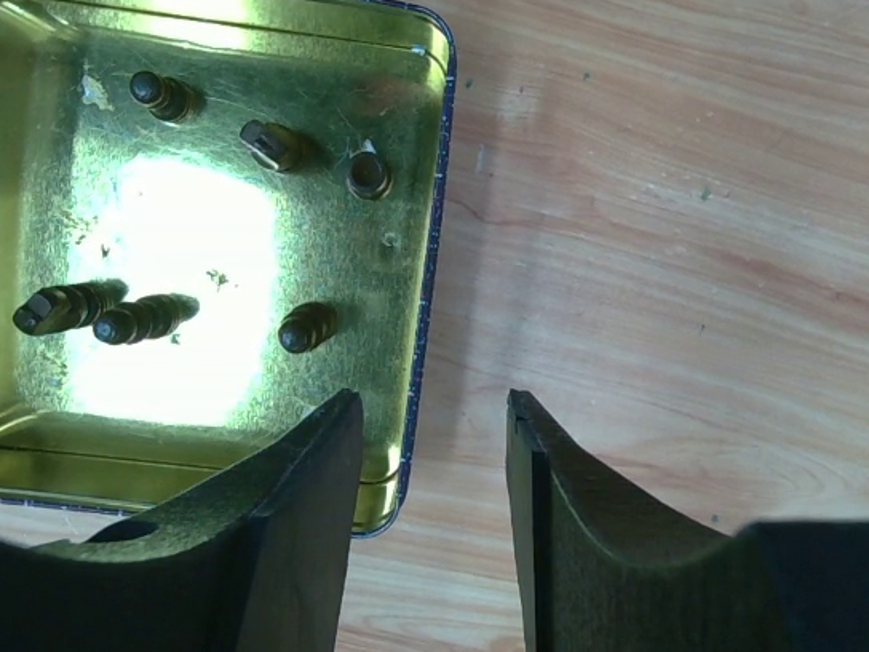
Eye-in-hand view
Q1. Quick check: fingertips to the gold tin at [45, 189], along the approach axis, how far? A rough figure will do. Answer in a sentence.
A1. Only counting the approach direction, the gold tin at [45, 189] is forward of the fingertip plane by 120 millimetres.

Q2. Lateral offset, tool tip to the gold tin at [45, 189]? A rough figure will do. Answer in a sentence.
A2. Compared with the fingertips, the gold tin at [45, 189] sits off to the side by 150 millimetres to the left.

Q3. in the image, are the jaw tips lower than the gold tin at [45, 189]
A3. Yes.

